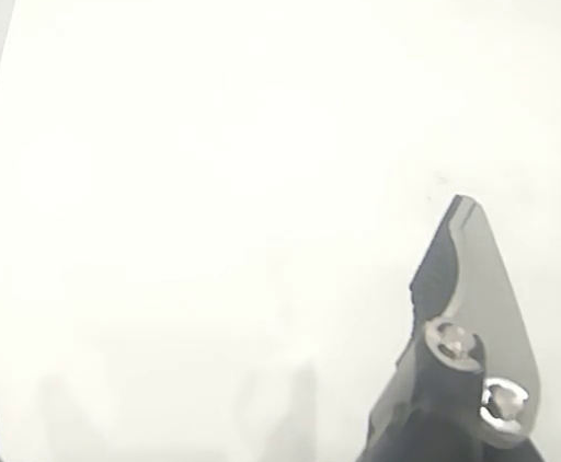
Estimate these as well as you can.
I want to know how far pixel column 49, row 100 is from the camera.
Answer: The depth is 373 millimetres.
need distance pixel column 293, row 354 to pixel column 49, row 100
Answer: 259 millimetres
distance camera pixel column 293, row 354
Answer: It's about 285 millimetres away.
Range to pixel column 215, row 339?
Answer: Close to 288 millimetres.
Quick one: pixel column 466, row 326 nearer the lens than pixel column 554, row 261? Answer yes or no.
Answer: yes
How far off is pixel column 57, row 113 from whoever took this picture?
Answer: I'd say 367 millimetres.
